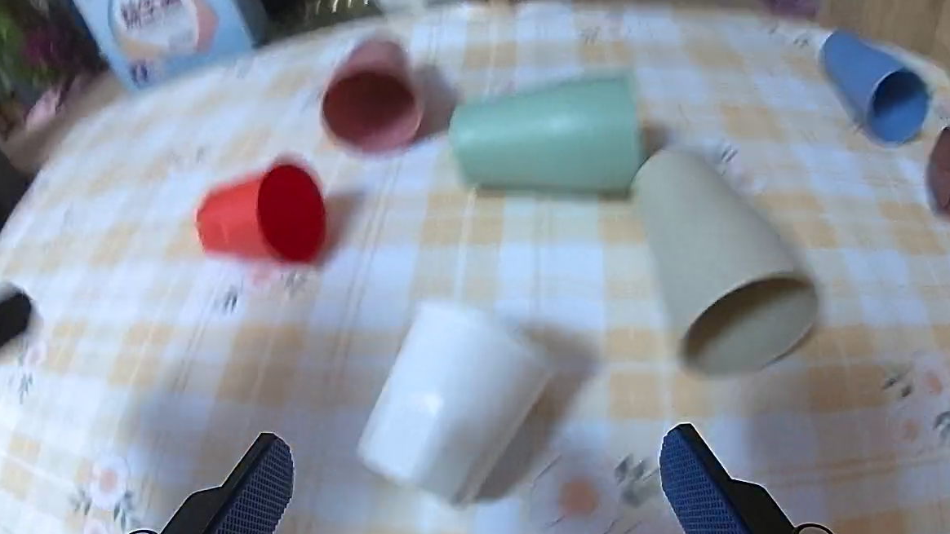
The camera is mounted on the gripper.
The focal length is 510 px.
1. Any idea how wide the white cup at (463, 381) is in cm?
Approximately 5.4 centimeters.
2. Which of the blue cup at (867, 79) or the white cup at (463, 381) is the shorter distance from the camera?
It looks like the white cup is nearer.
